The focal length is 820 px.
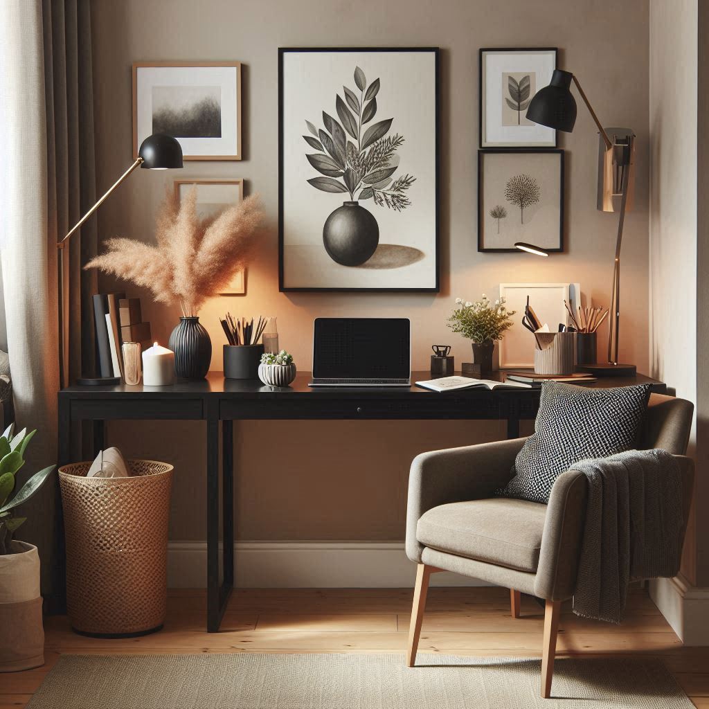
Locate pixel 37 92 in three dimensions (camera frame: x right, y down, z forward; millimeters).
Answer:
(-1023, -844, 2635)

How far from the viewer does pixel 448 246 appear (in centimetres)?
309

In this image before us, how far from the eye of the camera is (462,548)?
225cm

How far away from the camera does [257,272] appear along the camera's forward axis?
10.2 ft

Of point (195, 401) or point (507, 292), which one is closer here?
point (195, 401)

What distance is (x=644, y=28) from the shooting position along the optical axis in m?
3.01

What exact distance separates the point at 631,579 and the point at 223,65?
2.23m

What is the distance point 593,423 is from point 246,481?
1.37 metres

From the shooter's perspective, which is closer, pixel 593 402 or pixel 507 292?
pixel 593 402

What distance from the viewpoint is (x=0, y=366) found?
271 centimetres

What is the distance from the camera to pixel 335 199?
10.0ft

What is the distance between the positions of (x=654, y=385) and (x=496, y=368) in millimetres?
604

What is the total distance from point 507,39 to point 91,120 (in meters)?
1.56

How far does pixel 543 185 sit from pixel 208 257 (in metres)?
1.27

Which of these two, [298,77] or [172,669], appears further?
[298,77]

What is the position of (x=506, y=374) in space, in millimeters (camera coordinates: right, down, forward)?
(538, 70, 2895)

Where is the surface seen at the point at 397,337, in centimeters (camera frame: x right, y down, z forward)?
(15, -6, 283)

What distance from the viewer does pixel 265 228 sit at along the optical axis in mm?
3078

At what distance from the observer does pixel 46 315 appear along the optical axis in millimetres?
2676

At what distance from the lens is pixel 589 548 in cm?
212

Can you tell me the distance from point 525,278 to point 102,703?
2010 millimetres
